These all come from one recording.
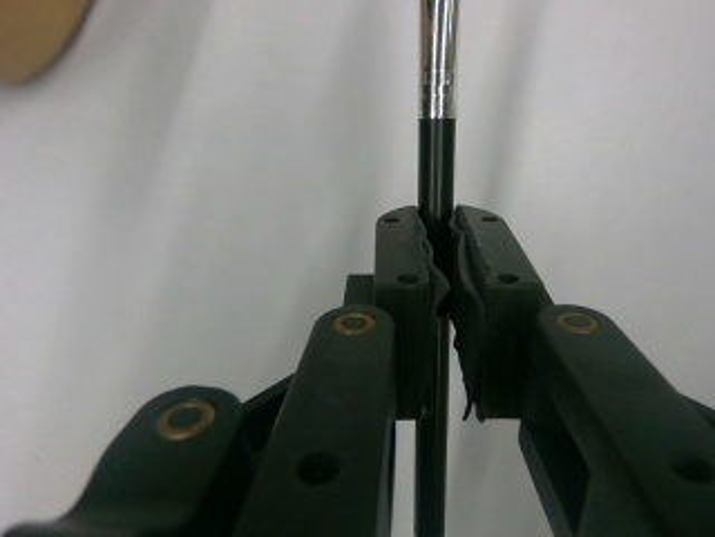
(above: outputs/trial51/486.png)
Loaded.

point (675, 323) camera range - 0.135 metres
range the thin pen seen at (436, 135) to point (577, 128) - 0.062 metres
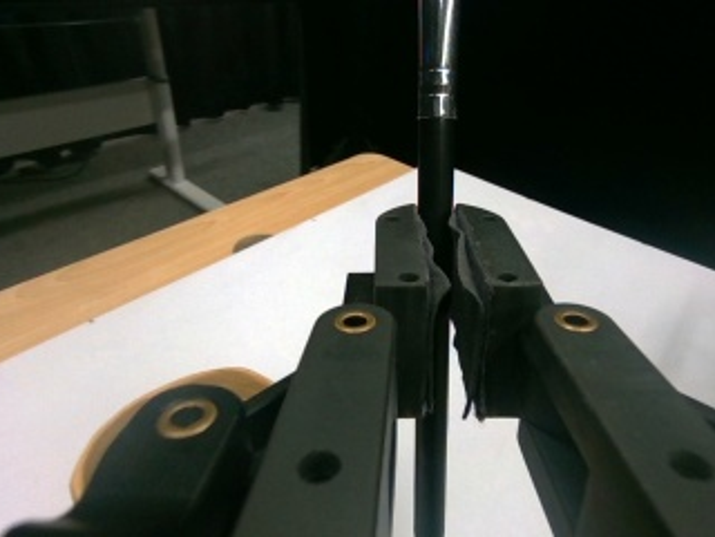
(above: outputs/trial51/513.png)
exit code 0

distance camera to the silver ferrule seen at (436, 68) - 0.104 metres
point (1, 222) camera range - 1.578 metres
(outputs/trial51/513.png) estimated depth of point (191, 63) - 2.036 metres
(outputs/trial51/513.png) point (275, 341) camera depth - 0.325 metres
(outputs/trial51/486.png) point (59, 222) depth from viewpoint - 0.154 metres
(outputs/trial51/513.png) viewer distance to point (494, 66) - 0.794 metres
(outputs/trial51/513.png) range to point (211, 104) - 2.196 metres
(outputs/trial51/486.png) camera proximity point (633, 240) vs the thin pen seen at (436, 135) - the thin pen seen at (436, 135)
